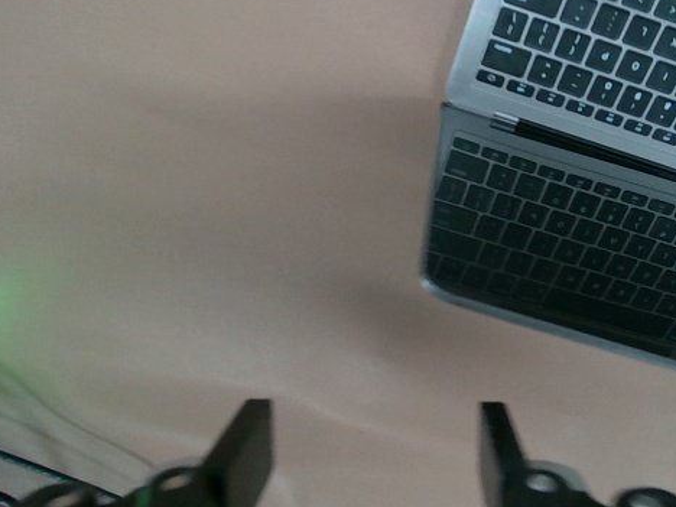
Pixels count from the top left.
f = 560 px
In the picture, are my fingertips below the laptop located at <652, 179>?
Yes.
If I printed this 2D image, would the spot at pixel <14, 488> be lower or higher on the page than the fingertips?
Lower.
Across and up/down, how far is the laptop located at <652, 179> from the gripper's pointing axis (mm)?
163mm right; 68mm up.
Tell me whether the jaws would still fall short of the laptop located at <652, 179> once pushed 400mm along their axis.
No.
